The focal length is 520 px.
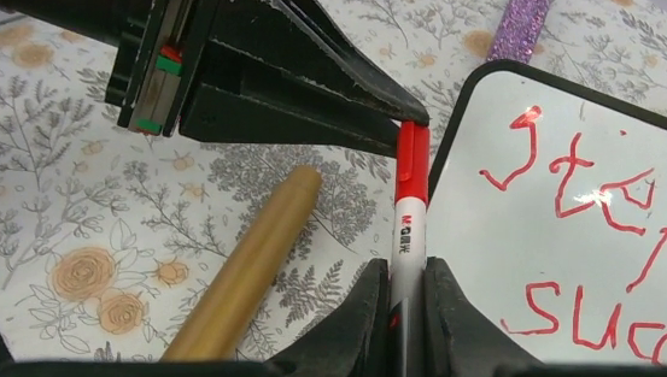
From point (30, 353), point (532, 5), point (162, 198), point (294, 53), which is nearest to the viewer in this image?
point (294, 53)

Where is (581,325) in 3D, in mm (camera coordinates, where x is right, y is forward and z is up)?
(132, 258, -73)

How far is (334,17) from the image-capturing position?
53.3 cm

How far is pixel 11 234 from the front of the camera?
0.388m

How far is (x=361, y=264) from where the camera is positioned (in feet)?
1.245

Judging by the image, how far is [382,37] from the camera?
519 millimetres

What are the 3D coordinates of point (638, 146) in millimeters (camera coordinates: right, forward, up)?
(147, 234, 21)

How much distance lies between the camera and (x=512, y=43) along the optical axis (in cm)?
46.5

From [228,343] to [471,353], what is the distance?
0.863ft

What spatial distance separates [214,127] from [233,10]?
0.138ft

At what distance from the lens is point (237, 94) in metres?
0.178

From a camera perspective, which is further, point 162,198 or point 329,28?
point 162,198

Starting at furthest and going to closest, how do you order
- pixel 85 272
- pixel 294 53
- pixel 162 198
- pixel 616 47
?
1. pixel 616 47
2. pixel 162 198
3. pixel 85 272
4. pixel 294 53

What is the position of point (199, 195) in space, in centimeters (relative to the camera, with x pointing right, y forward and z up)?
(-9.8, 41.0, -0.6)

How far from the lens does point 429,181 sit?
10.53 inches

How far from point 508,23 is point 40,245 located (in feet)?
1.401

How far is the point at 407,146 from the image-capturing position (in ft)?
0.603

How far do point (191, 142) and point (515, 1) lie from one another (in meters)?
0.333

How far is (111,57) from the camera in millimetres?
490

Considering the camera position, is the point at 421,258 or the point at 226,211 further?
the point at 226,211

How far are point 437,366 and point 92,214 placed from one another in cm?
36.9

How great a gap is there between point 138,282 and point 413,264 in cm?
27.8

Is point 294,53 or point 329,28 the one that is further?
point 329,28
